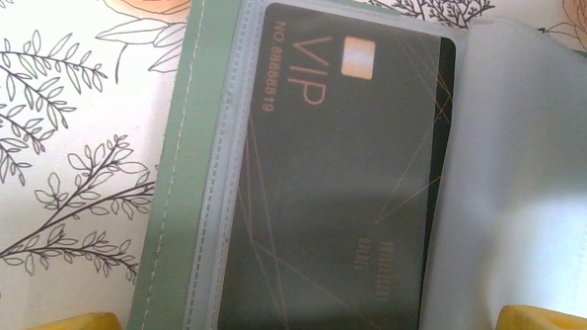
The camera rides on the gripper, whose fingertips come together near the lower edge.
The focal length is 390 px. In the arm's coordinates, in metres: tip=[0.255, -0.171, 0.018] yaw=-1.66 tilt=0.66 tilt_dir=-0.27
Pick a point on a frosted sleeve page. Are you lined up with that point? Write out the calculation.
Frosted sleeve page: at (533, 173)
Spot straight below the gripper: (307, 325)
Error right in the image ≈ 0.058 m
Error up in the image ≈ 0.036 m
Image right, in the arm's axes = (cos(yaw), sin(yaw)) = (cos(-1.66), sin(-1.66)) = (-0.089, -0.996)
Image up, in the arm's axes = (-sin(yaw), cos(yaw)) = (0.996, -0.089)
Move = error right × image right + error up × image up = 0.058 × (-0.089, -0.996) + 0.036 × (0.996, -0.089) = (0.031, -0.061) m
New position = tip + move = (0.255, -0.171) + (0.031, -0.061) = (0.286, -0.232) m
Length of the move = √(0.031² + (-0.061)²) = 0.068 m
Lined up (within 0.02 m)? 0.068 ≥ 0.02, so no
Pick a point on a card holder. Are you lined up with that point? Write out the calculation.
Card holder: at (169, 243)
Spot straight below the gripper: (307, 325)
Error right in the image ≈ -0.033 m
Error up in the image ≈ 0.019 m
Image right, in the arm's axes = (cos(yaw), sin(yaw)) = (cos(-1.66), sin(-1.66)) = (-0.089, -0.996)
Image up, in the arm's axes = (-sin(yaw), cos(yaw)) = (0.996, -0.089)
Move = error right × image right + error up × image up = -0.033 × (-0.089, -0.996) + 0.019 × (0.996, -0.089) = (0.022, 0.031) m
New position = tip + move = (0.255, -0.171) + (0.022, 0.031) = (0.277, -0.140) m
Length of the move = √(0.022² + 0.031²) = 0.038 m
Lined up (within 0.02 m)? 0.038 ≥ 0.02, so no
